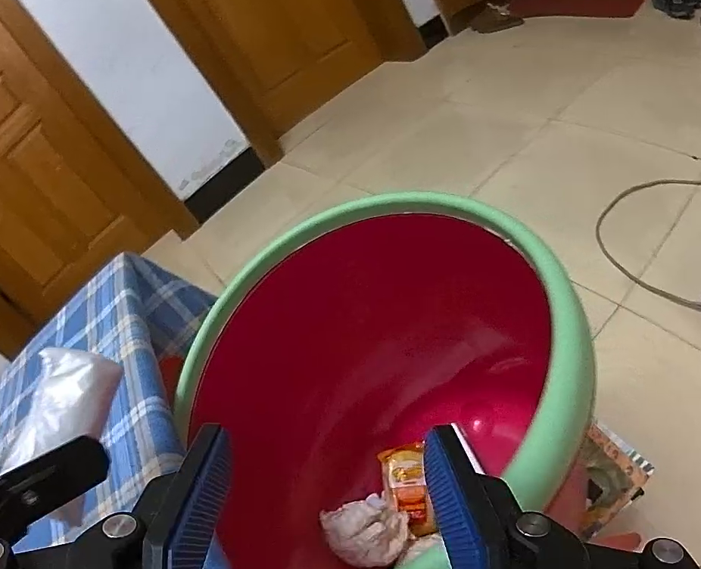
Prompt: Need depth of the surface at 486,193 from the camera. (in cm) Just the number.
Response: 113.5

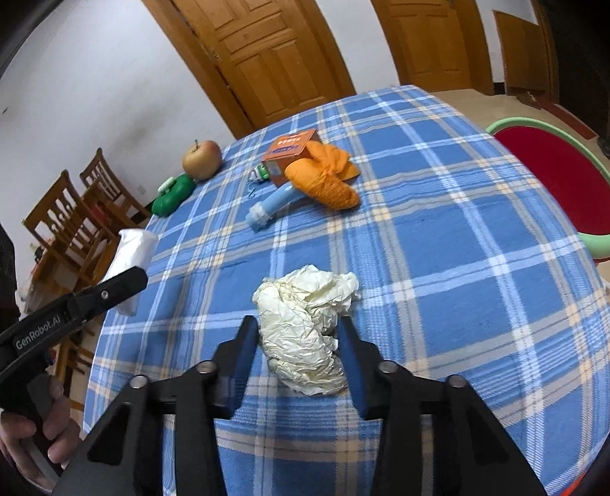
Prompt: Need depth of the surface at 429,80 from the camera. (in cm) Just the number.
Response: 133.5

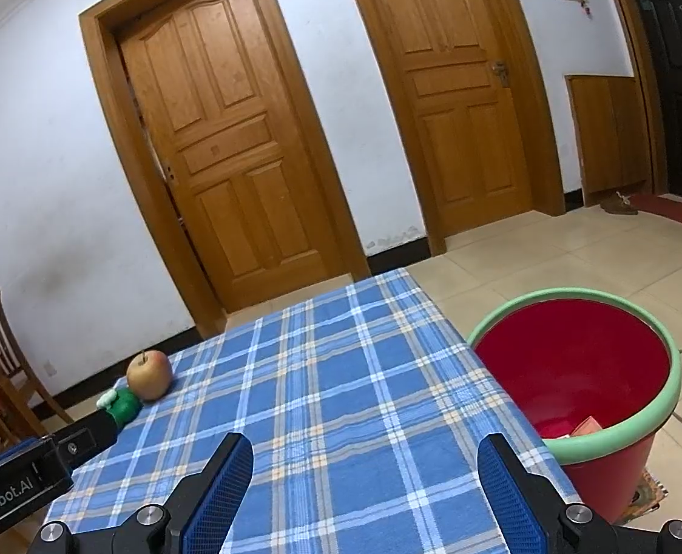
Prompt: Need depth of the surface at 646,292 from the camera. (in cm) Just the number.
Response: 112.4

